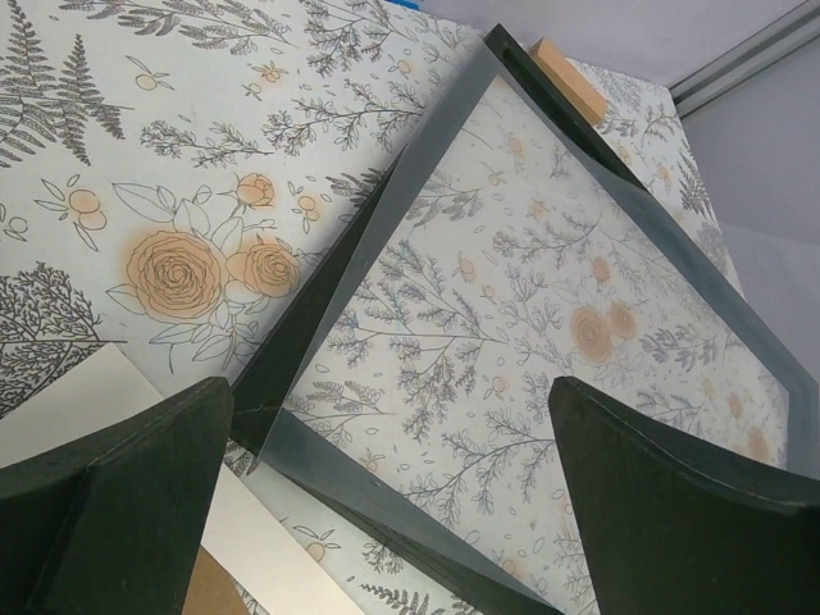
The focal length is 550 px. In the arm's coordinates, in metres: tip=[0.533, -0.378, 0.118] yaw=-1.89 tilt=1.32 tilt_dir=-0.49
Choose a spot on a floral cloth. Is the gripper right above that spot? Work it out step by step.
Floral cloth: pixel (124, 153)
Spot straight below the gripper: (264, 434)
Error right in the picture ≈ -0.072 m
Error up in the picture ≈ 0.109 m
Picture right, in the arm's axes = (cos(yaw), sin(yaw)) = (cos(-1.89), sin(-1.89)) = (-0.314, -0.949)
Picture up, in the arm's axes = (-sin(yaw), cos(yaw)) = (0.949, -0.314)
Move = error right · picture right + error up · picture up = -0.072 · (-0.314, -0.949) + 0.109 · (0.949, -0.314) = (0.126, 0.034) m
New position = tip + move = (0.533, -0.378) + (0.126, 0.034) = (0.659, -0.344) m
Distance to move = √(0.126² + 0.034²) = 0.131 m
Lined up (within 0.02 m)? 0.131 ≥ 0.02, so no
